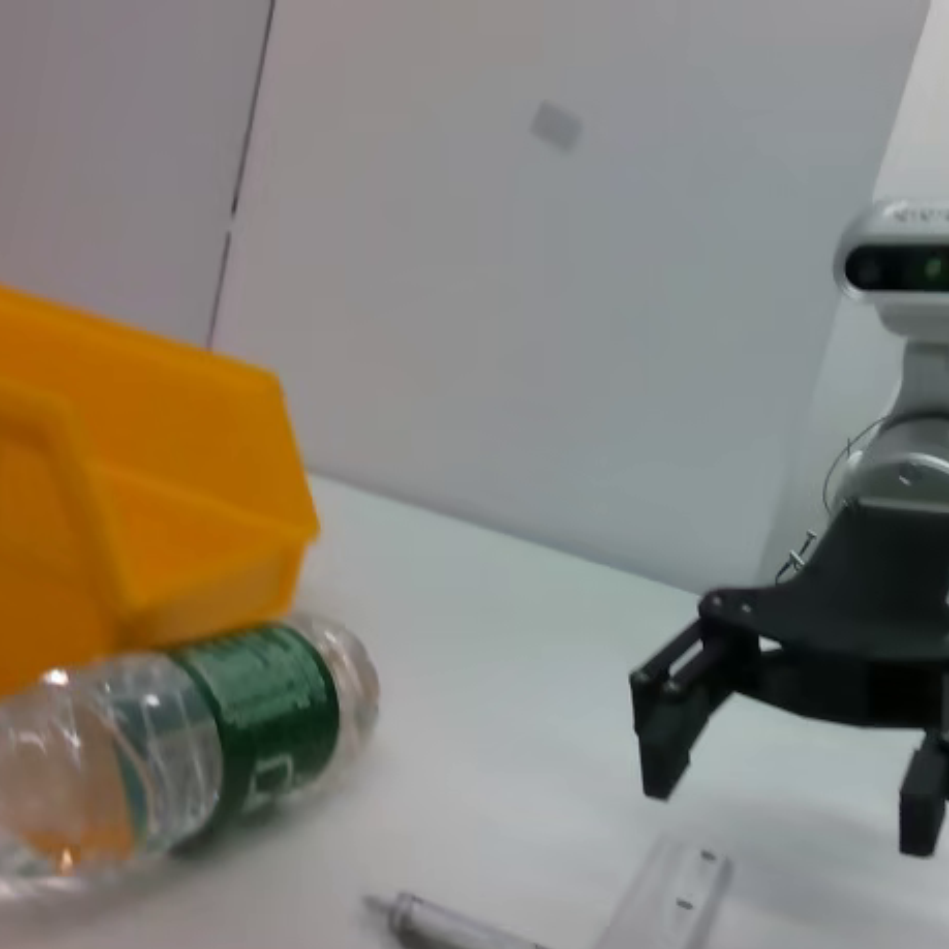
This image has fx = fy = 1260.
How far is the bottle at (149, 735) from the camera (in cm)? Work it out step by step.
Physical span ~ 5.9 cm
Endpoints: (130, 654), (177, 847)
Span in pixels = sqrt((177 - 130)**2 + (847 - 654)**2) = 199 px
Distance = focal length * physical span / span in pixels = 1260 * 5.9 / 199 = 37.4 cm
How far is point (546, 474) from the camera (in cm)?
83.0
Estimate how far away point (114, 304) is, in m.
0.84
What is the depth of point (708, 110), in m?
0.77
